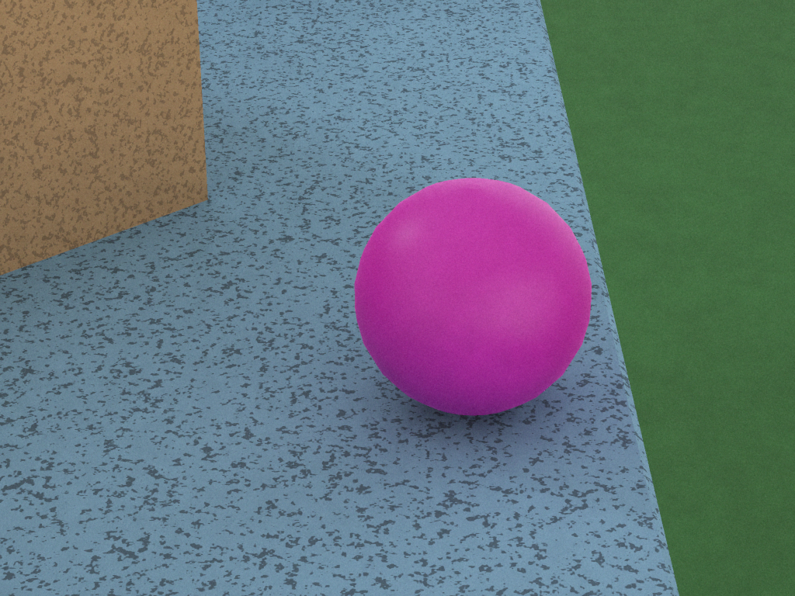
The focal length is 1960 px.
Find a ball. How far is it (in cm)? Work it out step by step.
Position in the image: (473, 296)
Edges: (355, 296), (591, 296)
Size in pixels = 591 − 355 = 236 px
Actual size ≈ 5.5 cm
Depth = focal length × actual size ÷ size in pixels = 1960 × 5.5 ÷ 236 = 45.7 cm
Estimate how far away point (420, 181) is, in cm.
60.8
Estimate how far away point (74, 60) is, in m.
0.54
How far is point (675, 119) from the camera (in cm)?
319.7
